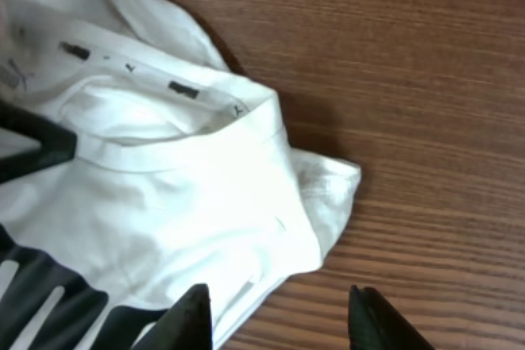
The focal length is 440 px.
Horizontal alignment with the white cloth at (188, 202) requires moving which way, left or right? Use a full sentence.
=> The white cloth at (188, 202) lies to the gripper's left.
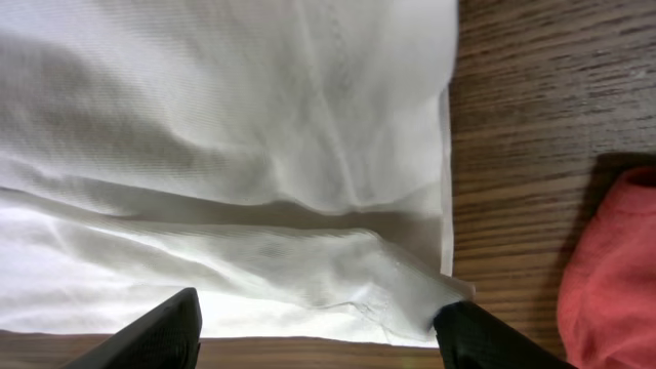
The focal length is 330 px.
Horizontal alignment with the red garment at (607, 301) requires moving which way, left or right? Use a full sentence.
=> The red garment at (607, 301) lies to the gripper's right.
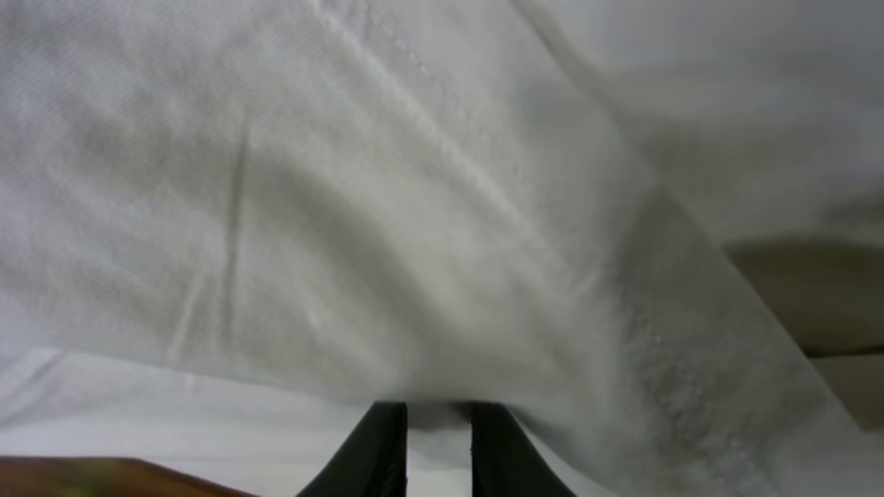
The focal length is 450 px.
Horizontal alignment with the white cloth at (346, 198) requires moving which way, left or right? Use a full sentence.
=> The white cloth at (346, 198) lies to the gripper's left.
